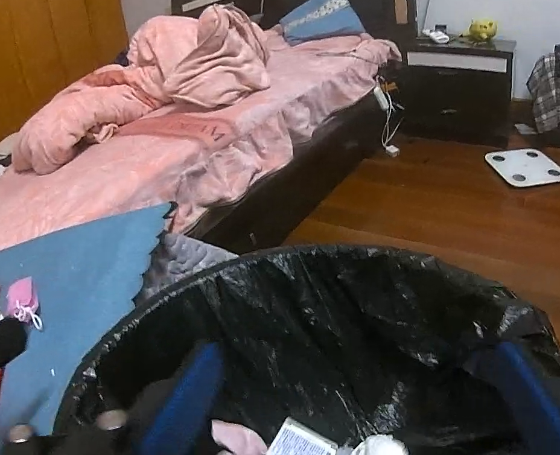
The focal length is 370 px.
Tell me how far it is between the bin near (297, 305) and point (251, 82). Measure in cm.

96.8 centimeters

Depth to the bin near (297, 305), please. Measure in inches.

13.2 inches

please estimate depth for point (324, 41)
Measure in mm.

1651 millimeters

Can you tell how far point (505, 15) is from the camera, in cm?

136.8 centimeters

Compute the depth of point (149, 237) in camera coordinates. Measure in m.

0.446 meters

